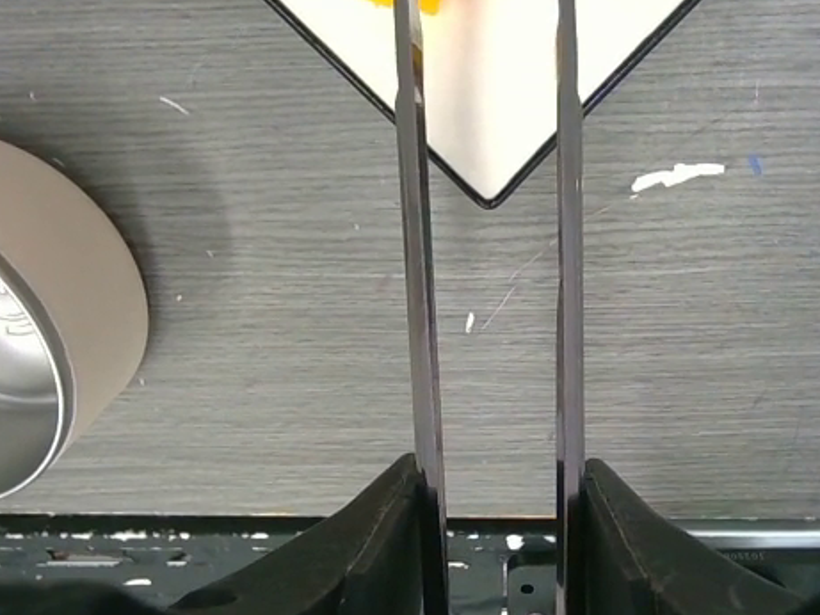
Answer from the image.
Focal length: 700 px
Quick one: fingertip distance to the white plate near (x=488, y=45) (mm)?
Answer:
About 129 millimeters
